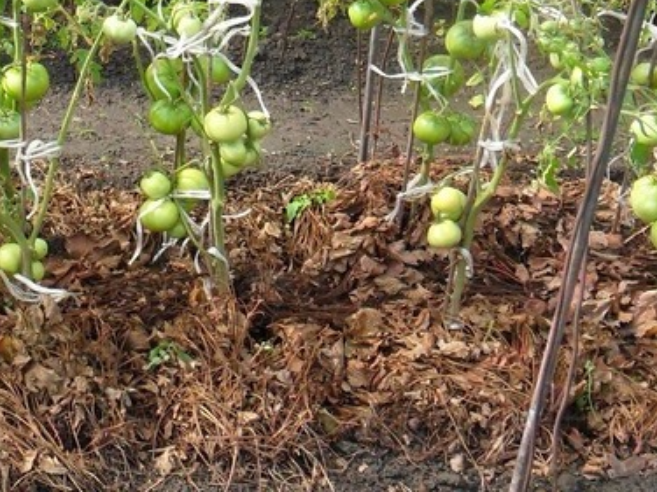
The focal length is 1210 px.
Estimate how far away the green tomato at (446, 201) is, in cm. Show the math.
Edges: (430, 203), (466, 203)
Physical size ≈ 7.4 cm
Size in pixels = 466 − 430 = 36 px
Distance from the camera = focal length × physical size ÷ size in pixels = 1210 × 7.4 ÷ 36 = 248.7 cm
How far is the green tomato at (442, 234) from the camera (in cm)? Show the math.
Edges: (426, 234), (462, 234)
Physical size ≈ 7.3 cm
Size in pixels = 462 − 426 = 36 px
Distance from the camera = focal length × physical size ÷ size in pixels = 1210 × 7.3 ÷ 36 = 245.4 cm
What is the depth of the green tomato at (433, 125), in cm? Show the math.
Edges: (411, 129), (451, 129)
Physical size ≈ 8.1 cm
Size in pixels = 451 − 411 = 40 px
Distance from the camera = focal length × physical size ÷ size in pixels = 1210 × 8.1 ÷ 40 = 245.0 cm
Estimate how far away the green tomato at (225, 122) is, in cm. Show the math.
Edges: (202, 124), (247, 124)
Physical size ≈ 8.2 cm
Size in pixels = 247 − 202 = 45 px
Distance from the camera = focal length × physical size ÷ size in pixels = 1210 × 8.2 ÷ 45 = 220.5 cm
